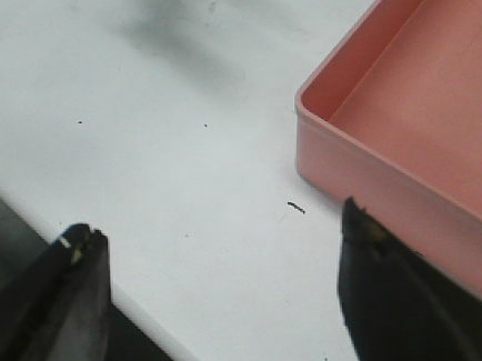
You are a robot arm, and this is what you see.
(1) Is 0.9 m more than the distance from the fingertips to the pink plastic bin @ <433, 114>?
A: Yes
B: No
Solution: A
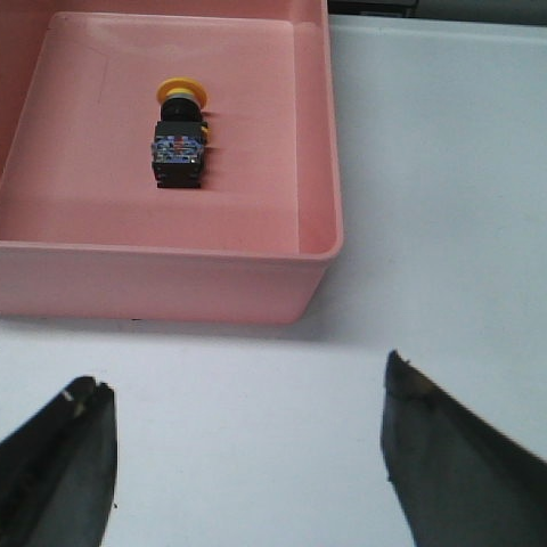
(2) Is 0.6 m more than the distance from the fingertips to the pink plastic bin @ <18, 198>?
A: Yes
B: No
Solution: A
